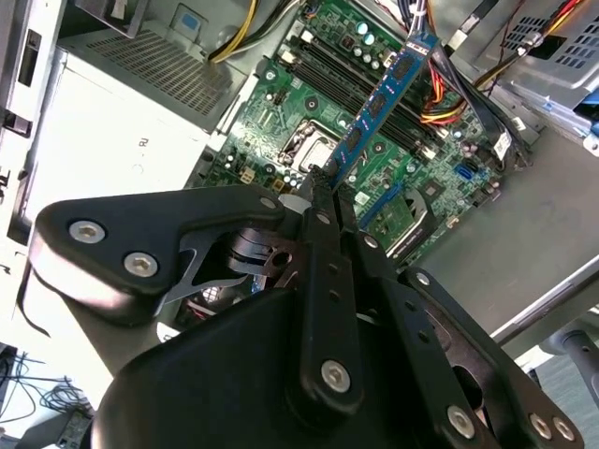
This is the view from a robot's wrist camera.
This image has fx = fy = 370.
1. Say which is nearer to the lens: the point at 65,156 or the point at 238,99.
the point at 65,156
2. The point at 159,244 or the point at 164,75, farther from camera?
the point at 164,75
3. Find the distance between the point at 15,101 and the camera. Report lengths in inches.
7.1 inches
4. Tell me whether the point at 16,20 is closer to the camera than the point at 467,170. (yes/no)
yes
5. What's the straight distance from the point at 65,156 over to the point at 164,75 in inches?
2.9 inches
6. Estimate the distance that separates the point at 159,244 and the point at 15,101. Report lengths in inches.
6.4 inches
